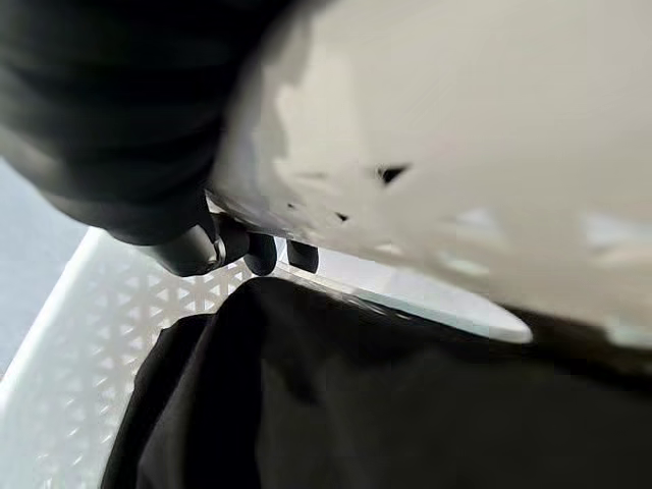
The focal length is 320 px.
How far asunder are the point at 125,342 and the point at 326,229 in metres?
0.128

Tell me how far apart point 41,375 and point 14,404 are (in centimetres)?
1.5

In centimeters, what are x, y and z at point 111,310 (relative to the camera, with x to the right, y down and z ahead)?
(-9.3, 2.4, 15.0)

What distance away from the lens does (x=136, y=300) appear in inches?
6.12

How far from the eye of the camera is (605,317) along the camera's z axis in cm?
5.8

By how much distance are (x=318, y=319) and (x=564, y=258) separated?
0.065 metres

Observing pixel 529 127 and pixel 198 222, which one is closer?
pixel 529 127

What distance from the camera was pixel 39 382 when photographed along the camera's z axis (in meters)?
0.138

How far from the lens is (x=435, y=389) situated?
0.074 metres

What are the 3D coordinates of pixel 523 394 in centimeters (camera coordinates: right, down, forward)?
(4.2, 2.7, 6.4)

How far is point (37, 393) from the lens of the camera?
137 mm

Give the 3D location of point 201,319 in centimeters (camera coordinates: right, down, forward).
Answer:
(-4.4, 2.4, 12.9)

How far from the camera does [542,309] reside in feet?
0.219

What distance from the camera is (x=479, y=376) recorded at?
0.071m

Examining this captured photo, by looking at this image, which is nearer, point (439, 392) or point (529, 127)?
point (529, 127)

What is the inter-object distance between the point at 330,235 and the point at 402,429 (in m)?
0.047

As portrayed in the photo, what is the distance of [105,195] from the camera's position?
6.1 cm

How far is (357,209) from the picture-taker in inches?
2.70

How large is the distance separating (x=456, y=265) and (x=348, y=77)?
0.142ft

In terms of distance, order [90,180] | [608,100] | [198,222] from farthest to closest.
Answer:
[198,222] → [90,180] → [608,100]

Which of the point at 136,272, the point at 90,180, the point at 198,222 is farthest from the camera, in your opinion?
the point at 136,272

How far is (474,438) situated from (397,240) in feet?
0.138
